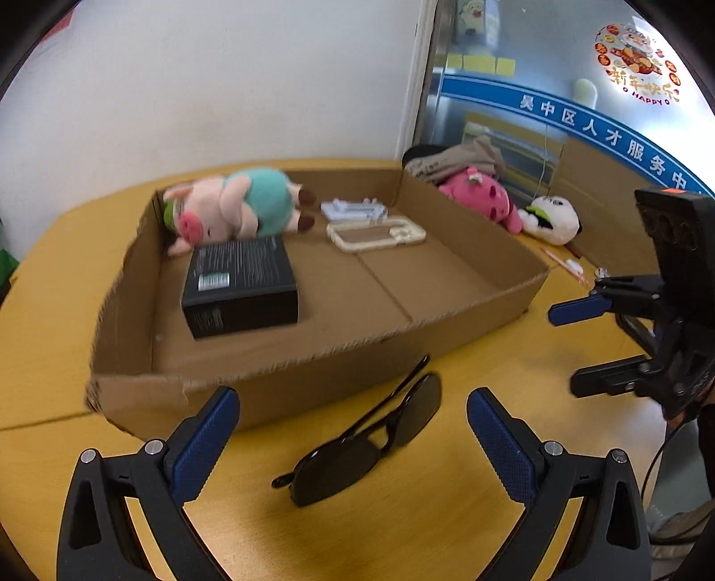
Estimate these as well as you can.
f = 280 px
Say the depth of the table at (x=447, y=514). -> 14.4 cm
How far back from the lens is the black box at (x=242, y=279)? -> 22.0 cm
Camera distance of the phone case at (x=376, y=235)? -> 41.9 cm
Given 30 cm, is the pink plush at (x=480, y=200) nearer the camera than that? Write 1 for yes and 0 for no. -> 0
How far off is the panda plush at (x=552, y=220) from whoever took this picture? -> 53.2 cm
Estimate depth: the sunglasses at (x=364, y=440). -> 14.5 cm
Estimate how far from the lens the cardboard box at (x=277, y=388) is. -> 14.1 cm
